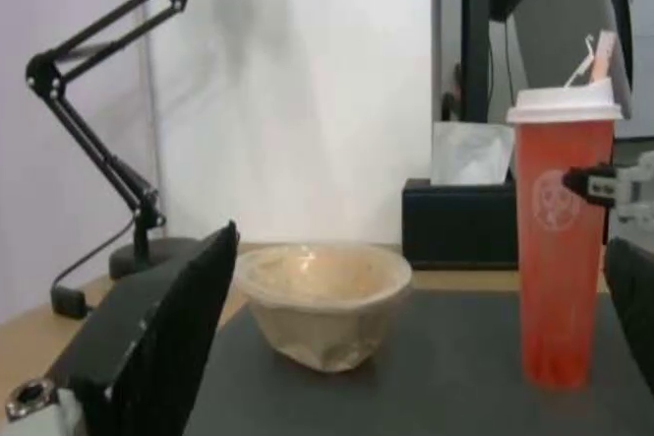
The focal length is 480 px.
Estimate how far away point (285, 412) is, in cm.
39.2
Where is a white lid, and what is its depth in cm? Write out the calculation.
Position in the image: (590, 101)
Endpoints: (517, 103), (614, 98)
Size in pixels = sqrt((614 - 517)^2 + (103 - 98)^2) = 97 px
True size ≈ 7.4 cm
Depth = focal length * true size / size in pixels = 480 * 7.4 / 97 = 36.6 cm
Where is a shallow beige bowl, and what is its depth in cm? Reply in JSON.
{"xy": [315, 303], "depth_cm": 39.2}
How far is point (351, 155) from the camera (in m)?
0.881
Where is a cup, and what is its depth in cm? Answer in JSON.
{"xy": [564, 126], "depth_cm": 36.8}
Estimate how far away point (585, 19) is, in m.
1.657
